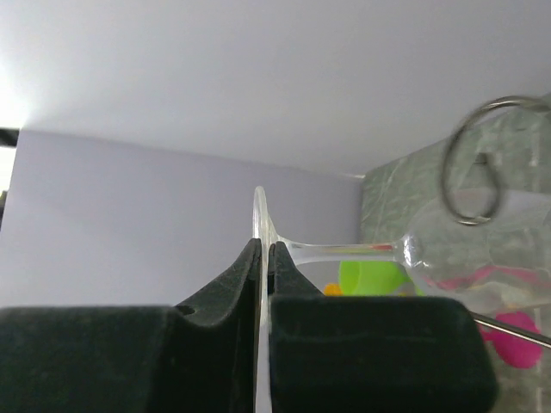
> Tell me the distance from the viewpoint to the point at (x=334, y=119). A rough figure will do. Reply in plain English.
The depth of the point at (x=334, y=119) is 0.62 m.
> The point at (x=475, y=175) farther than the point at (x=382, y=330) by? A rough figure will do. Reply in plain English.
The depth gap between the point at (x=382, y=330) and the farther point at (x=475, y=175) is 0.53 m.
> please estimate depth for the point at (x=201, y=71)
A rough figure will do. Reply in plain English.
The camera is separated from the point at (x=201, y=71) by 0.50 m.
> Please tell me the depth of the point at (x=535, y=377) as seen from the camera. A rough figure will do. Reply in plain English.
From the lens, the point at (x=535, y=377) is about 0.43 m away.
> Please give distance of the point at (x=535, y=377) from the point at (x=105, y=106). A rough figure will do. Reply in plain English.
The 3D distance between the point at (x=535, y=377) and the point at (x=105, y=106) comes to 0.81 m.
